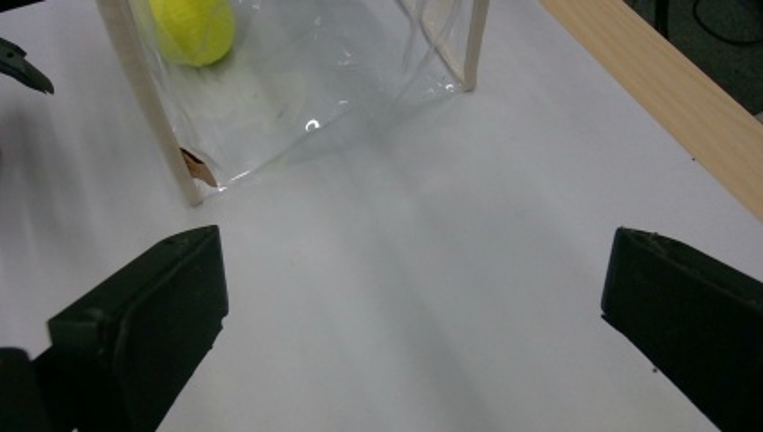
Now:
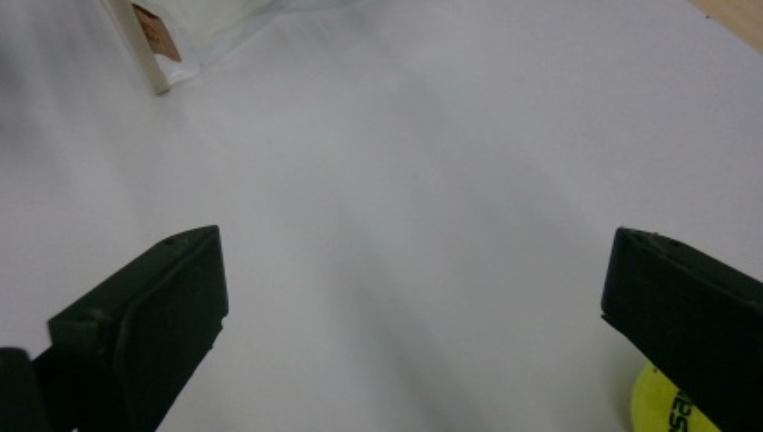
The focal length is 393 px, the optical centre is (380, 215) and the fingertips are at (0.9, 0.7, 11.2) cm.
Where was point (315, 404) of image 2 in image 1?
out of view
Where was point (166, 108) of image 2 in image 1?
[199, 218]
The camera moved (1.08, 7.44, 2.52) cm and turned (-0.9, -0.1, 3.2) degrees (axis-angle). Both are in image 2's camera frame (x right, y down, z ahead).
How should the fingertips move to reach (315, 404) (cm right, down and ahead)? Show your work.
Match in image 1: out of view, so can't triangulate
Depth: about 17.9 cm
Right of the camera = (x - centre x) * depth / focal length = (315 - 380) * 17.9 / 393 = -3.0 cm
Down from the camera = (y - centre y) * depth / focal length = (404 - 215) * 17.9 / 393 = 8.6 cm
From the fingertips = (right, down, depth) - fingertips = (-3.0, 8.6, 17.9) - (0.9, 0.7, 11.2) = (-3.9, 7.9, 6.7) cm
If I closed now, would that point be between the fingertips? no
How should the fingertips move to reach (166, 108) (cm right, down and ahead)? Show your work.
Match in image 1: (199, 218)
Lens distortion: small
Corrected for the turn = (199, 218) rotated by (0.9, 0.1, -3.2) degrees = (200, 222)
Parallax in y = 222 - 108 = 114 px
Pixels from centre = 222 - 215 = 7 px
Depth = (focal length * move down - pixels from centre * move ahead) / parallax = (393 * 7.44 - 7 * 2.52) / 114 = (2923.92 - 17.64) / 114 = 2906.28 / 114 = 25.5 cm
Right of the camera: about -14.1 cm
Down from the camera: about -7.0 cm
From the fingertips = (right, down, depth) - fingertips = (-14.1, -7.0, 25.5) - (0.9, 0.7, 11.2) = (-15.0, -7.7, 14.3) cm
If I closed now, would that point be between the fingertips? no
